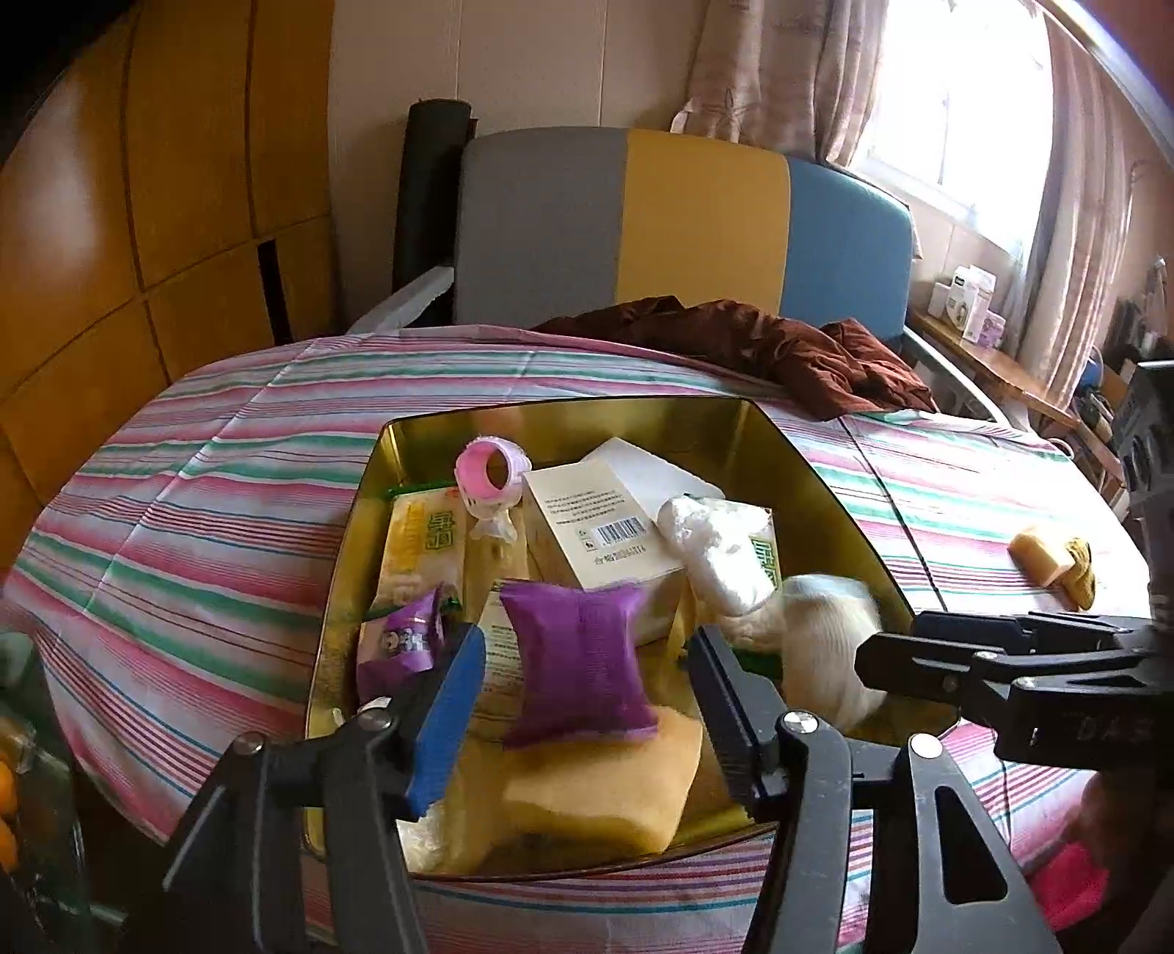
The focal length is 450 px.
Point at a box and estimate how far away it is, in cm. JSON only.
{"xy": [588, 534], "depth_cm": 21.5}
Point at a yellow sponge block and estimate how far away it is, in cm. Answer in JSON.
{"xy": [617, 793], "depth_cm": 13.5}
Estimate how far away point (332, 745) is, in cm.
6.5
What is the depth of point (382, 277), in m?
1.152
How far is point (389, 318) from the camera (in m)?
0.667
